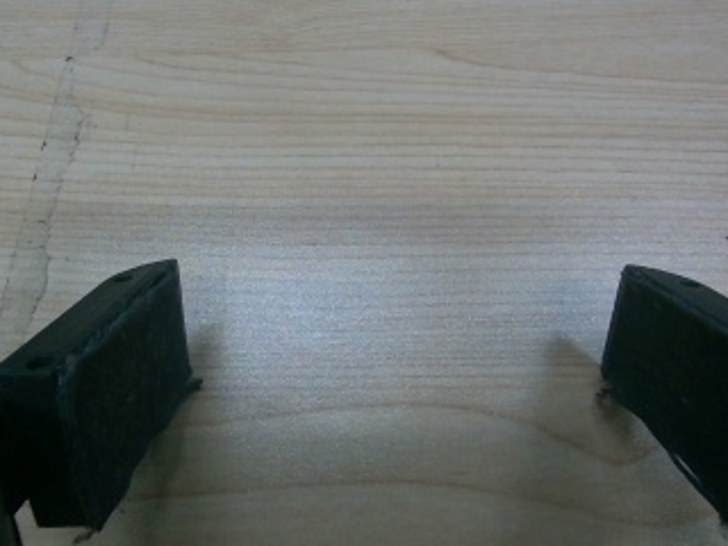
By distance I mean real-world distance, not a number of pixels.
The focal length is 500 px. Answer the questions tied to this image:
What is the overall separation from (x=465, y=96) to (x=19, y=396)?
126mm

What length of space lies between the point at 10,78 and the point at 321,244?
0.11 metres

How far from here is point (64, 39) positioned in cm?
14.6

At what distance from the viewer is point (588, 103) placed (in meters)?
0.14

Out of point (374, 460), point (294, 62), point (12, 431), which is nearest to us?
point (12, 431)

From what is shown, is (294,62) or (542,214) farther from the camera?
(294,62)

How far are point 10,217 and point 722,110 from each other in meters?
0.19

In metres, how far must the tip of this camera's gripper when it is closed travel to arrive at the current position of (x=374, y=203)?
0.03

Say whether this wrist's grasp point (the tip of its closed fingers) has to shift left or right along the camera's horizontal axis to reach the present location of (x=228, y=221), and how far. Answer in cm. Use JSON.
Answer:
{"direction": "left", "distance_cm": 4.0}

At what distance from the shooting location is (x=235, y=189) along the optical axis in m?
0.12

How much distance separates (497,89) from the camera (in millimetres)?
141

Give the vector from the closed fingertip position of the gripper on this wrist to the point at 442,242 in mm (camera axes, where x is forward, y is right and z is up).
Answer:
(6, 12, 15)

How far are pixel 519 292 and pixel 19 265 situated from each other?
11.7cm

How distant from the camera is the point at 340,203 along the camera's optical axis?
0.12 metres

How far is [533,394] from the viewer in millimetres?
105

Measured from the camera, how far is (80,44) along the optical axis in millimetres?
145

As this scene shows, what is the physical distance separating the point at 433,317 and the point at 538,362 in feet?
0.08

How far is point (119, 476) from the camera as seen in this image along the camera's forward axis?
0.230ft

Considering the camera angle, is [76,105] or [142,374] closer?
[142,374]

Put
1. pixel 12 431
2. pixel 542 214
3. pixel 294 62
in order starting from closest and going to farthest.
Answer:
pixel 12 431, pixel 542 214, pixel 294 62

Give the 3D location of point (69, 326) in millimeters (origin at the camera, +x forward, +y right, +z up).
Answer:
(68, -42, -8)

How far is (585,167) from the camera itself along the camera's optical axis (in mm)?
130

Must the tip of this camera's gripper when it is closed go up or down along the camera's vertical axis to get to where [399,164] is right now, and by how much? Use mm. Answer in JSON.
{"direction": "up", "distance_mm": 36}

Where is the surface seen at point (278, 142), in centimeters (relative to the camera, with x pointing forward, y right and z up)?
(13.1, -2.3, 3.5)

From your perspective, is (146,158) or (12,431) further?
(146,158)

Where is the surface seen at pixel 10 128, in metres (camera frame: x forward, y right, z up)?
(0.131, -0.096, 0.039)

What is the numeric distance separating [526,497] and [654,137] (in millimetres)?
101
